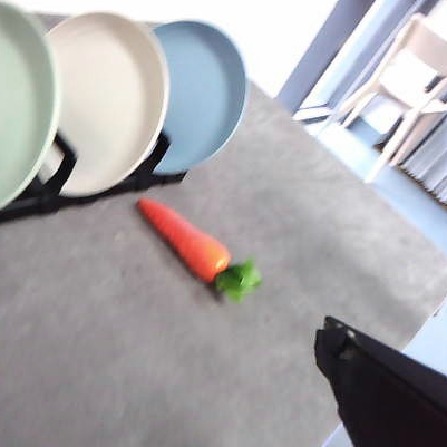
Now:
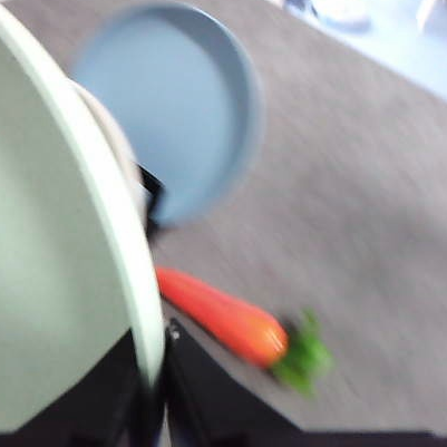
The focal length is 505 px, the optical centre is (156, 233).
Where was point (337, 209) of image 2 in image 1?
[279, 218]
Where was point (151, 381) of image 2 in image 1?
on the gripper
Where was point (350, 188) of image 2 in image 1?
[291, 211]
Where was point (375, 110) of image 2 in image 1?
[320, 176]
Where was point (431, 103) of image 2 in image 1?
[361, 186]
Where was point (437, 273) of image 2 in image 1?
[340, 279]
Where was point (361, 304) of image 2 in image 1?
[283, 276]
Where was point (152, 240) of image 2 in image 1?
[145, 186]
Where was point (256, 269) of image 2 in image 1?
[215, 230]
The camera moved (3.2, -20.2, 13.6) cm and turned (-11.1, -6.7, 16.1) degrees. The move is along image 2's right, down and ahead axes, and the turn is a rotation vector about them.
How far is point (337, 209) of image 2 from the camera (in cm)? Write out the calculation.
Same point in image 1: (279, 218)
Lens distortion: small
Without the rotation = (279, 218) rotated by (11.1, 6.7, -16.1) degrees = (324, 72)
Parallax in y = 72 - 209 = -137 px
Pixels from centre = 72 - 233 = -161 px
Depth = (focal length * move down - pixels from centre * move ahead) / parallax = (505 * (-20.2) - (-161) * 13.6) / (-137) = (-10201 - (-2189.6)) / (-137) = -8011.4 / (-137) = 58.5 cm
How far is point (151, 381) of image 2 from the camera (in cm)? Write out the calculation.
Same point in image 1: it moves with the camera, so can't triangulate
Estimated depth: about 10.4 cm
